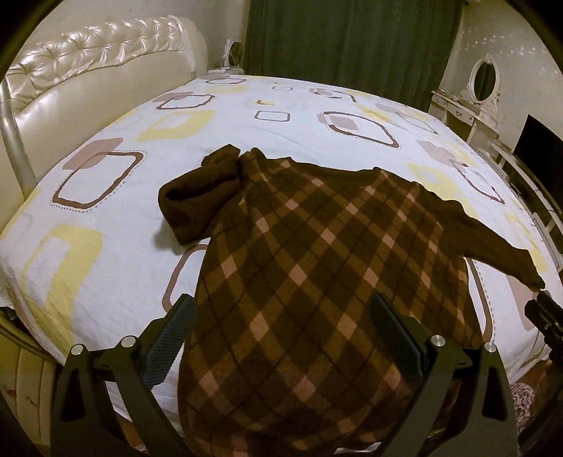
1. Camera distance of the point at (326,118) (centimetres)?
It's roughly 61.7 centimetres from the lens.
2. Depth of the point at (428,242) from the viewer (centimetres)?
The depth is 27.9 centimetres.
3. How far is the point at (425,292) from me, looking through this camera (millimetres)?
It's roughly 219 millimetres from the lens.
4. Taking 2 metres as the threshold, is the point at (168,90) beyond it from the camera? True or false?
False.
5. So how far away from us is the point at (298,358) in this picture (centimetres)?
Its depth is about 16.7 centimetres.
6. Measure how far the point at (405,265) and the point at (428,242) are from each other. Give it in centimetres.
7.8 centimetres
